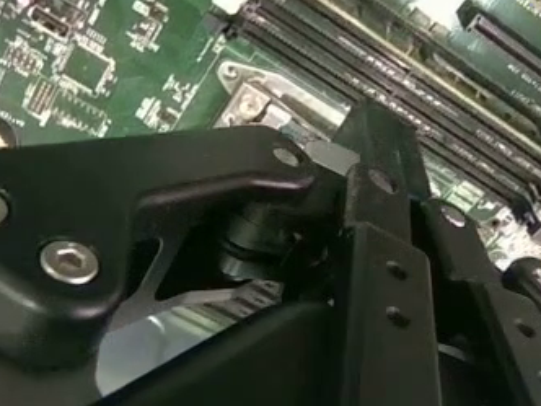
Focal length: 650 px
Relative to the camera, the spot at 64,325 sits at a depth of 2.7 inches.
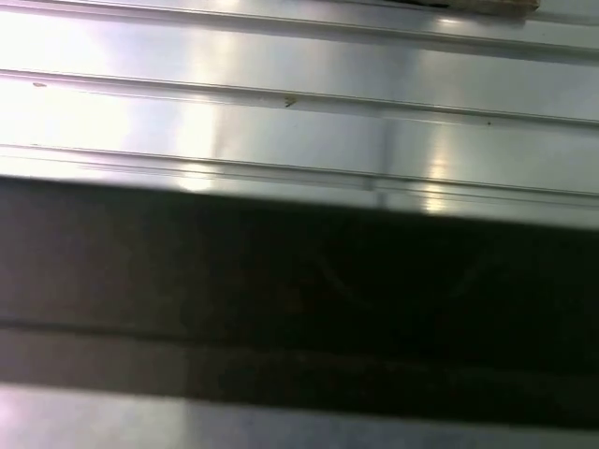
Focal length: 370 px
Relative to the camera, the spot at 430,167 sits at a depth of 8.0 inches.
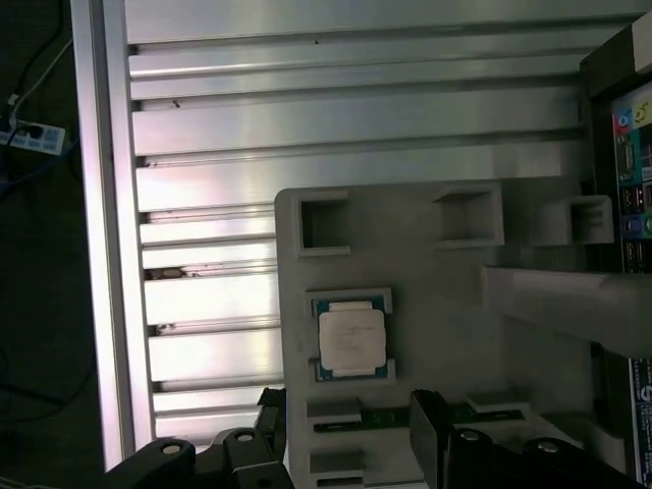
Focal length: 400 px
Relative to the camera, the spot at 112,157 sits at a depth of 11.2 inches.
